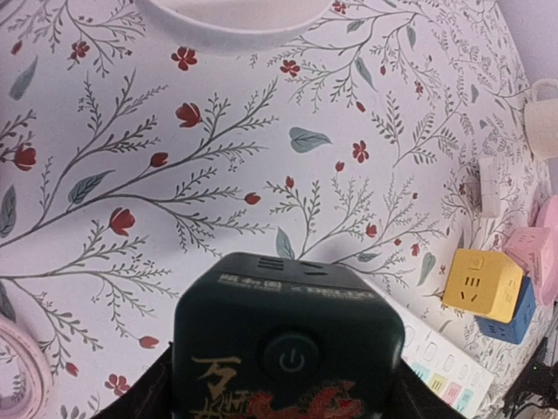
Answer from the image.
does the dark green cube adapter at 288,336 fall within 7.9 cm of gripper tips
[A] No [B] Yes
[B] Yes
